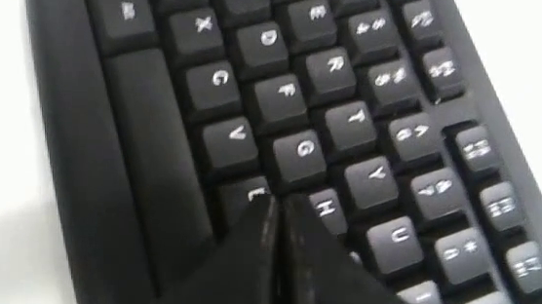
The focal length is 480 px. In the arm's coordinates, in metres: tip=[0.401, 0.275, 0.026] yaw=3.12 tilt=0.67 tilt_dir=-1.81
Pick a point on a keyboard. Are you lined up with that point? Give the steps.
Keyboard: at (267, 37)
Going straight down, the gripper lands at: (268, 255)
Gap right in the picture ≈ -0.001 m
Gap up in the picture ≈ 0.067 m
Picture right, in the arm's axes = (cos(yaw), sin(yaw)) = (cos(3.12), sin(3.12)) = (-1.000, 0.022)
Picture up, in the arm's axes = (-sin(yaw), cos(yaw)) = (-0.022, -1.000)
Move = gap right * picture right + gap up * picture up = -0.001 * (-1.000, 0.022) + 0.067 * (-0.022, -1.000) = (0.000, -0.067) m
Target = tip + move = (0.401, 0.275) + (0.000, -0.067) = (0.401, 0.208) m
Length of the move = sqrt(0.000^2 + (-0.067)^2) = 0.067 m
Lined up (within 0.02 m)? 0.067 >= 0.02, so no
